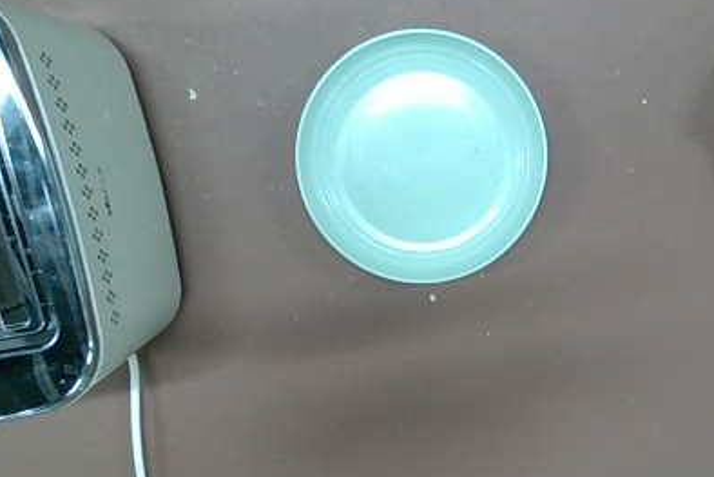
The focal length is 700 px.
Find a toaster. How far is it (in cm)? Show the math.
Location: (8, 131)
Edges: (23, 8), (23, 414)
Span in the image = 414 - 8 = 406 px
Actual span ≈ 23.9 cm
Distance from the camera = focal length · actual span / span in the image = 700 · 23.9 / 406 = 41.2 cm
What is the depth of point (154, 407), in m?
0.603
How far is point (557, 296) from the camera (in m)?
0.607
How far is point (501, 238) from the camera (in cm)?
57.7
